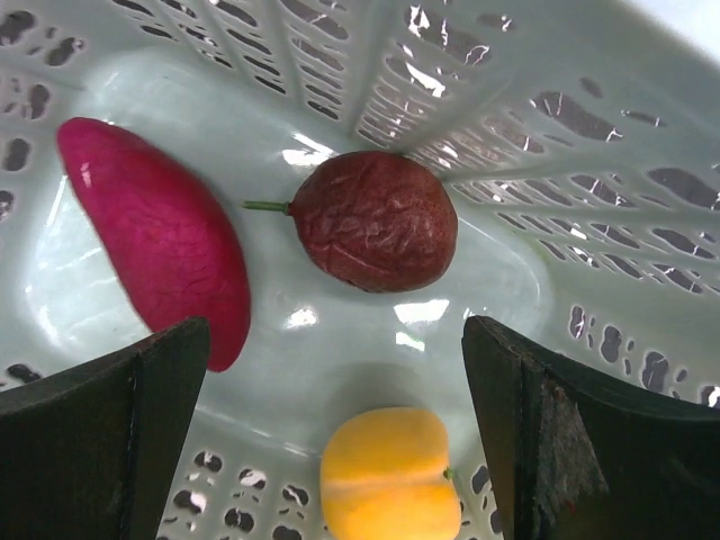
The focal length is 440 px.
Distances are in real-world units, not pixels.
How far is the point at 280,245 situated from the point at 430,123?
0.354 ft

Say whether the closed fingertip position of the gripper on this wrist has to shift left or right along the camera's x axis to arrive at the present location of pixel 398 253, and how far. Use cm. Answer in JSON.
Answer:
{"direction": "right", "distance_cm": 2.1}

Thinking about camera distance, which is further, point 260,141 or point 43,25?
point 260,141

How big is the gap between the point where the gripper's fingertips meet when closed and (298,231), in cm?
4.2

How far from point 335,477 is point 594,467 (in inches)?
5.26

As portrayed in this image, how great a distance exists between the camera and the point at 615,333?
169 millimetres

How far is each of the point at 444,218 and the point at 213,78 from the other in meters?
0.114

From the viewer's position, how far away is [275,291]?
0.210 m

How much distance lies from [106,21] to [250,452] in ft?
0.636

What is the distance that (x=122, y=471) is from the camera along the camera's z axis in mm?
91

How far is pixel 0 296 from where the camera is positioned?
0.690 feet

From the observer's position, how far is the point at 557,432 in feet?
0.276

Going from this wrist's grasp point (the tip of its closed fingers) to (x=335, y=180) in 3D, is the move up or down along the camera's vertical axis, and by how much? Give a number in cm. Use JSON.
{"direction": "up", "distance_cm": 5.0}

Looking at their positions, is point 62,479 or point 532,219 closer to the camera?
point 62,479

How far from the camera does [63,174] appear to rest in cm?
19.8

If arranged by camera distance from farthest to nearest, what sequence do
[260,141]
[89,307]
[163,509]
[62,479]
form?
[89,307] > [260,141] > [163,509] > [62,479]

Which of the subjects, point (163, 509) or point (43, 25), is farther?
point (43, 25)

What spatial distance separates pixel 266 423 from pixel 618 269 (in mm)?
175

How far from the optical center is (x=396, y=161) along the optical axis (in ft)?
0.527

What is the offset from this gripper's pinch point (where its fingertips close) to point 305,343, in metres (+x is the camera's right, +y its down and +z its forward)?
(-0.019, 0.017, 0.067)

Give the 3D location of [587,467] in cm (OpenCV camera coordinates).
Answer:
(3.8, 3.2, 7.4)

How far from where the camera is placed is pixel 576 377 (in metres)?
0.090

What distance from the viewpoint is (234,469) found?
209 mm

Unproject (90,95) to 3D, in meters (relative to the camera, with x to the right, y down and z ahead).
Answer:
(-0.116, -0.077, 0.188)

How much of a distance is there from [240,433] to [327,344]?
6.6 centimetres

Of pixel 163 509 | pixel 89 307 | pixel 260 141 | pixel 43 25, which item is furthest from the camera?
pixel 89 307

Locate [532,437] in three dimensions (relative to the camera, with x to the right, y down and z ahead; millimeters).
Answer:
(37, 35, 95)
